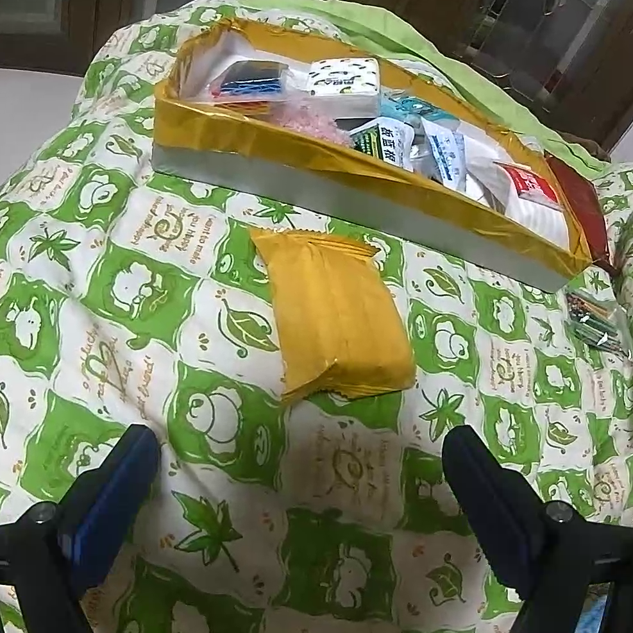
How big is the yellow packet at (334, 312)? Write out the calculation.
True size ≈ 7.0 cm
Endpoints: (319, 232), (351, 397)
Size in pixels = √((351 - 319)² + (397 - 232)²) = 168 px
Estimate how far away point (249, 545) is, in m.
0.115
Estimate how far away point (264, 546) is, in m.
0.116
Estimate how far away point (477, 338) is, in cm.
20.1
